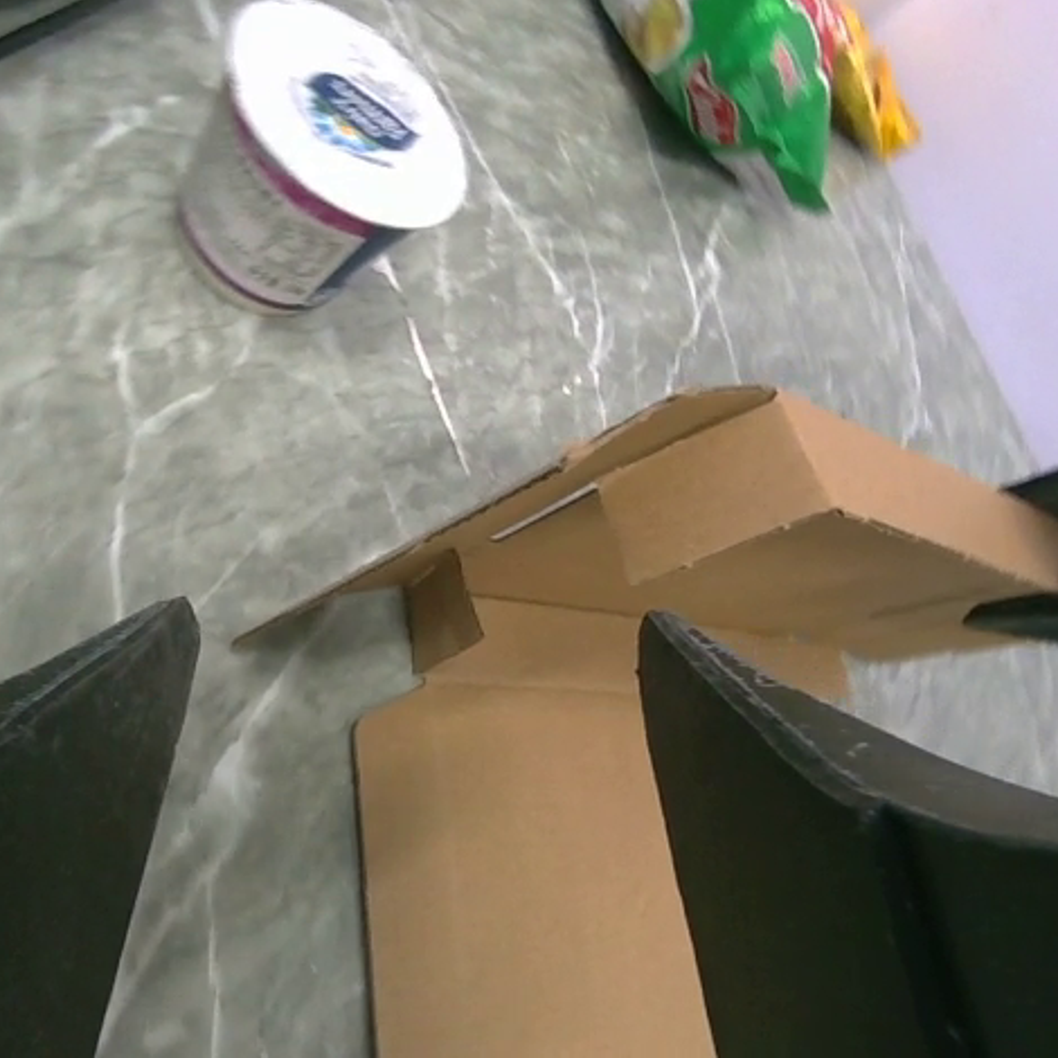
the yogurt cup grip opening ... 8.1 centimeters
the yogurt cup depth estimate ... 22.2 centimeters
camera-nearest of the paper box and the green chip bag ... the paper box
